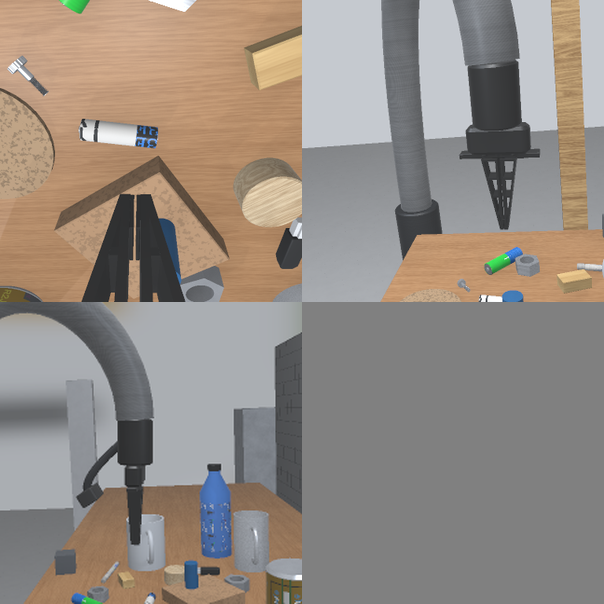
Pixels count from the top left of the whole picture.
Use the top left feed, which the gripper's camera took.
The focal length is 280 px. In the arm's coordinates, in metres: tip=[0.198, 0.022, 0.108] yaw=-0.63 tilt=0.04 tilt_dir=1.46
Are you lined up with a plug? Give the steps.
Plug: pixel (293, 243)
Going straight down, the gripper lands at: (140, 100)
Error right in the picture: about 0.125 m
Error up in the picture: about -0.112 m
Picture right, in the arm's axes = (cos(yaw), sin(yaw)) = (cos(-0.63), sin(-0.63)) = (0.808, -0.589)
Picture up, in the arm's axes = (-sin(yaw), cos(yaw)) = (0.589, 0.808)
Move = error right * picture right + error up * picture up = 0.125 * (0.808, -0.589) + (-0.112) * (0.589, 0.808) = (0.035, -0.164) m
Goal = tip + move = (0.198, 0.022) + (0.035, -0.164) = (0.233, -0.142) m
Distance to move = sqrt(0.035^2 + (-0.164)^2) = 0.168 m
Lined up (within 0.02 m)? 0.168 >= 0.02, so no
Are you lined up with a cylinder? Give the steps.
Cylinder: pixel (271, 193)
Going straight down, the gripper lands at: (140, 100)
Error right in the picture: about 0.088 m
Error up in the picture: about -0.052 m
Picture right, in the arm's axes = (cos(yaw), sin(yaw)) = (cos(-0.63), sin(-0.63)) = (0.808, -0.589)
Picture up, in the arm's axes = (-sin(yaw), cos(yaw)) = (0.589, 0.808)
Move = error right * picture right + error up * picture up = 0.088 * (0.808, -0.589) + (-0.052) * (0.589, 0.808) = (0.040, -0.094) m
Goal = tip + move = (0.198, 0.022) + (0.040, -0.094) = (0.238, -0.072) m
Distance to move = sqrt(0.040^2 + (-0.094)^2) = 0.102 m
Lined up (within 0.02 m)? 0.102 >= 0.02, so no
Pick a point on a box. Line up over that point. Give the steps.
Box: pixel (170, 206)
Going straight down, the gripper lands at: (140, 100)
Error right in the picture: about 0.022 m
Error up in the picture: about -0.069 m
Picture right, in the arm's axes = (cos(yaw), sin(yaw)) = (cos(-0.63), sin(-0.63)) = (0.808, -0.589)
Picture up, in the arm's axes = (-sin(yaw), cos(yaw)) = (0.589, 0.808)
Move = error right * picture right + error up * picture up = 0.022 * (0.808, -0.589) + (-0.069) * (0.589, 0.808) = (-0.023, -0.069) m
Goal = tip + move = (0.198, 0.022) + (-0.023, -0.069) = (0.175, -0.047) m
Distance to move = sqrt((-0.023)^2 + (-0.069)^2) = 0.073 m
Lined up before moving (within 0.02 m)? 0.073 >= 0.02, so no
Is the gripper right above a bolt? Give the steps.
Bolt: pixel (26, 73)
Going straight down, the gripper lands at: (140, 100)
Error right in the picture: about -0.067 m
Error up in the picture: about 0.018 m
Picture right, in the arm's axes = (cos(yaw), sin(yaw)) = (cos(-0.63), sin(-0.63)) = (0.808, -0.589)
Picture up, in the arm's axes = (-sin(yaw), cos(yaw)) = (0.589, 0.808)
Move = error right * picture right + error up * picture up = -0.067 * (0.808, -0.589) + 0.018 * (0.589, 0.808) = (-0.044, 0.054) m
Goal = tip + move = (0.198, 0.022) + (-0.044, 0.054) = (0.154, 0.076) m
Distance to move = sqrt((-0.044)^2 + 0.054^2) = 0.070 m
Lined up (within 0.02 m)? 0.070 >= 0.02, so no
